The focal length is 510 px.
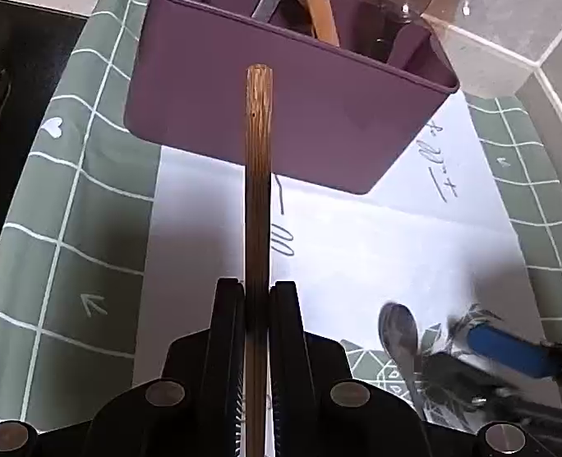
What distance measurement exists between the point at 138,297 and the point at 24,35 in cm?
21.0

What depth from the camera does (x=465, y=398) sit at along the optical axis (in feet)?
0.780

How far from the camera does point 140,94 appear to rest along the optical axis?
0.281 m

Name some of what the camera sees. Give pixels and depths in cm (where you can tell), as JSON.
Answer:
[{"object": "purple utensil holder", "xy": [284, 108]}, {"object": "white mat", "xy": [333, 247], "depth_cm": 32.4}, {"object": "wooden chopstick", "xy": [257, 198]}]

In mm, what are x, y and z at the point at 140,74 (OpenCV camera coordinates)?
(-80, -87, 271)

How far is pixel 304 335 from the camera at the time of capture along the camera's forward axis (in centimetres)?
10.3

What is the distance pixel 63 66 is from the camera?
0.308m

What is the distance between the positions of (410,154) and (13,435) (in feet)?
1.260

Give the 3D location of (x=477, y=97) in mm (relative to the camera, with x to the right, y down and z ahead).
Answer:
(218, -138, 512)

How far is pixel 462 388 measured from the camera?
23.9cm

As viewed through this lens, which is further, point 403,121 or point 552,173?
point 552,173

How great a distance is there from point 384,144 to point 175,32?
0.490ft

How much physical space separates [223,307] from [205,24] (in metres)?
0.179

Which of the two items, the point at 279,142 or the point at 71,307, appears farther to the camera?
the point at 279,142

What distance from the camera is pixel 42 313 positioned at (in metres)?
0.217

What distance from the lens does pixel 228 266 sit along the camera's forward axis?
0.937 ft

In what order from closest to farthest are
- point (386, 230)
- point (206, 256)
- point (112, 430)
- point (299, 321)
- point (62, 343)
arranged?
point (112, 430), point (299, 321), point (62, 343), point (206, 256), point (386, 230)

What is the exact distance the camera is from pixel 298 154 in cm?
32.2
